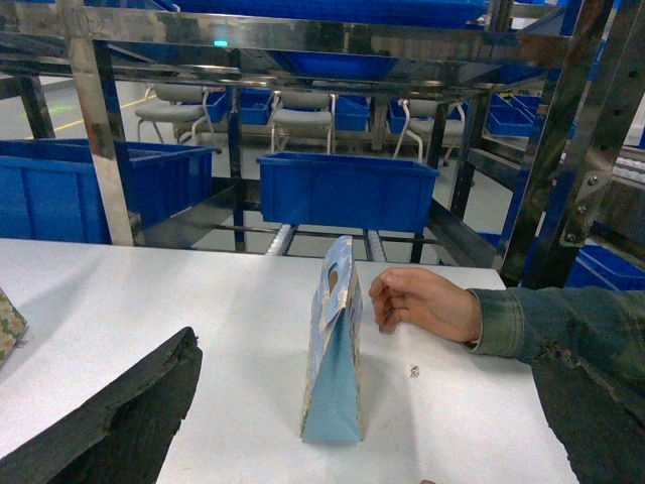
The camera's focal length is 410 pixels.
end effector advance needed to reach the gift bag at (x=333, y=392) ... 15 cm
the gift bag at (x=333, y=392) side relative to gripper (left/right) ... Left
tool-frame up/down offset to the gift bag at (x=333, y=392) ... 20 cm down
